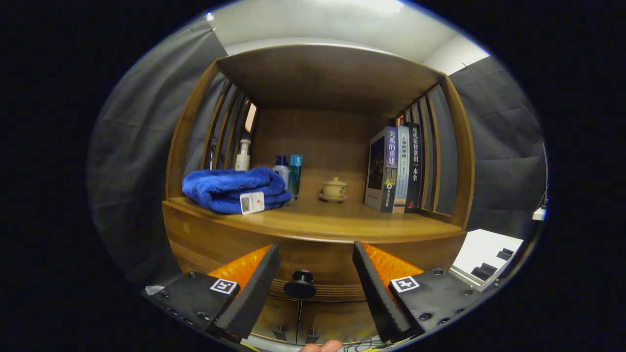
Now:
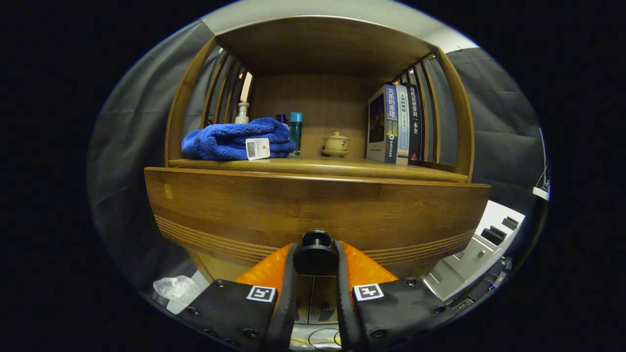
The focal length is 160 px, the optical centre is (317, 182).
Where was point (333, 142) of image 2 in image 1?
[331, 188]
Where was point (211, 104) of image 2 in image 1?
[212, 140]
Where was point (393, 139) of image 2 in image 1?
[391, 188]
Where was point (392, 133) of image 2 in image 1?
[391, 182]
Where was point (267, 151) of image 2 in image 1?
[261, 204]
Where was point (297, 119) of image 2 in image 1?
[297, 163]
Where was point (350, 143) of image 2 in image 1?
[348, 189]
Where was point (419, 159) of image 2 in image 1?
[416, 206]
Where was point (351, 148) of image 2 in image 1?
[349, 193]
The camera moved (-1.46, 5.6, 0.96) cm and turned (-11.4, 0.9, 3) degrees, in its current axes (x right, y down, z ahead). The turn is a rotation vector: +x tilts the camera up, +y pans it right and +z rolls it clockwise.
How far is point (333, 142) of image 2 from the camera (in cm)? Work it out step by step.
Match in image 1: (331, 188)
Lens distortion: too large to triangulate
Depth by eye ≈ 46.3 cm
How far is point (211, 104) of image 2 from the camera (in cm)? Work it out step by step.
Match in image 1: (212, 140)
Lens distortion: too large to triangulate
Depth by eye ≈ 29.9 cm
